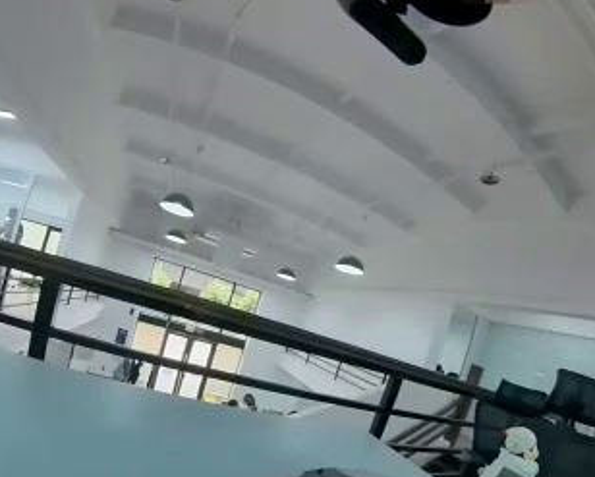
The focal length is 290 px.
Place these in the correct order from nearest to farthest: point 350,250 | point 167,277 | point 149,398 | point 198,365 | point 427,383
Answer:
point 149,398 → point 198,365 → point 427,383 → point 167,277 → point 350,250

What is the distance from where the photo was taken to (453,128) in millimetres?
3535

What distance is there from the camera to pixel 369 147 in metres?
4.35

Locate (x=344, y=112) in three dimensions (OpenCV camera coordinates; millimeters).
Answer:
(616, -1614, 3795)

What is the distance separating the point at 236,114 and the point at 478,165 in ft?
11.38

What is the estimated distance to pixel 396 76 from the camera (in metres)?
3.14

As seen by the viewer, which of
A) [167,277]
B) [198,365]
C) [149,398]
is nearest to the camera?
[149,398]

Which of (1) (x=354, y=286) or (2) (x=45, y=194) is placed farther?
(1) (x=354, y=286)

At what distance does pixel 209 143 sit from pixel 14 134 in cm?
329.0

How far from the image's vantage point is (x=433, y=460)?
2.51 m

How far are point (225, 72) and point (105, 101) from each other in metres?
1.94

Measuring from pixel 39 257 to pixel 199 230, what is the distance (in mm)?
6251

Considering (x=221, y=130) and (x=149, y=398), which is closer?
(x=149, y=398)

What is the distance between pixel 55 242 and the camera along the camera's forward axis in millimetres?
4397

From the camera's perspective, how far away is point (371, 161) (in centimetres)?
462.0

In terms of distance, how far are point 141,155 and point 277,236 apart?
3498 millimetres

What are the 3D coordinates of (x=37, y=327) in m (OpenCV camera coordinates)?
(-0.782, 0.220, 0.635)

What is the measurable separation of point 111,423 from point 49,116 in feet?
12.82

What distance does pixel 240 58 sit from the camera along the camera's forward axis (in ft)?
10.82

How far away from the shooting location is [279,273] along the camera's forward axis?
702.3 centimetres

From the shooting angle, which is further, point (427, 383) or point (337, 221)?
point (337, 221)

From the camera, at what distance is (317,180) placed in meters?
5.14

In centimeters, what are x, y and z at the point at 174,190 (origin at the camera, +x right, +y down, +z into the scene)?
(-267.3, -117.1, 624.7)
